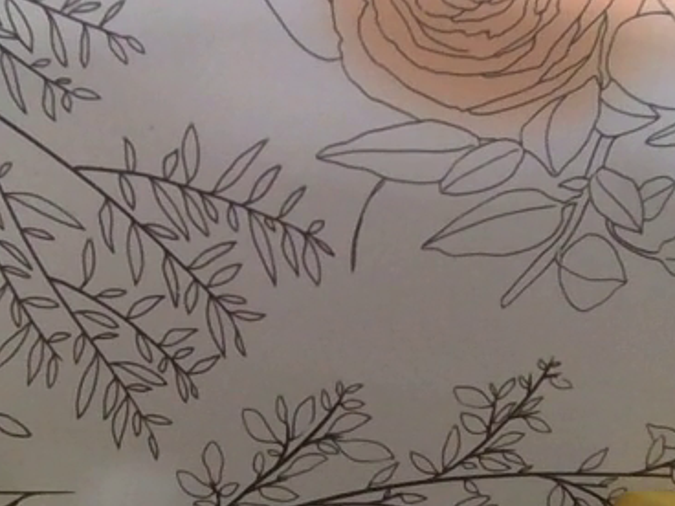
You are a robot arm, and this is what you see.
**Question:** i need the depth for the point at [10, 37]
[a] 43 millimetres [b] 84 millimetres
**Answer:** [b]

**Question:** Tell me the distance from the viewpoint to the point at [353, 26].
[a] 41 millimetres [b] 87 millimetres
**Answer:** [b]

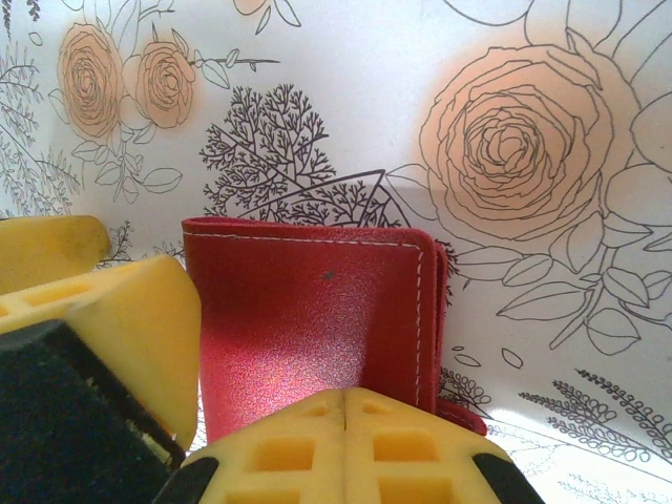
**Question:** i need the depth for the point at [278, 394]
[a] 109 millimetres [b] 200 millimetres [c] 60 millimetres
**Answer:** [a]

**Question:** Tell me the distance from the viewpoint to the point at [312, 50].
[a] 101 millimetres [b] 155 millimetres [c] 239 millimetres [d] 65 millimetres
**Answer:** [a]

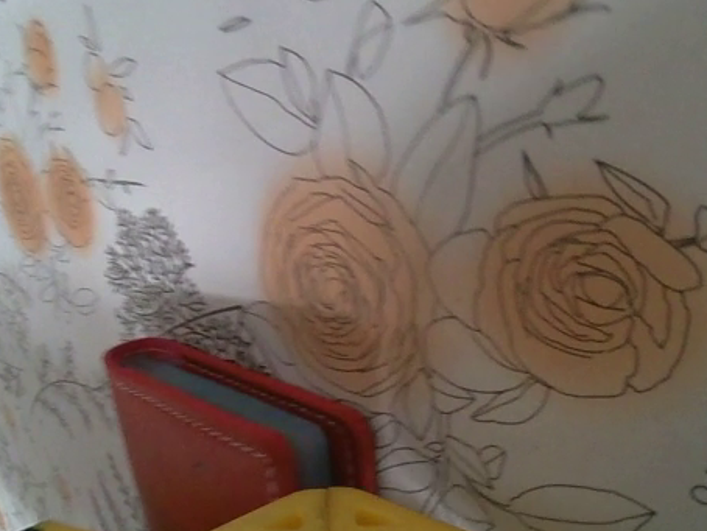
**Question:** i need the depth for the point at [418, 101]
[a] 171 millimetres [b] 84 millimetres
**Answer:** [b]

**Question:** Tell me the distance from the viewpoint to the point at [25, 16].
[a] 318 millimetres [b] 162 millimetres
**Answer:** [b]

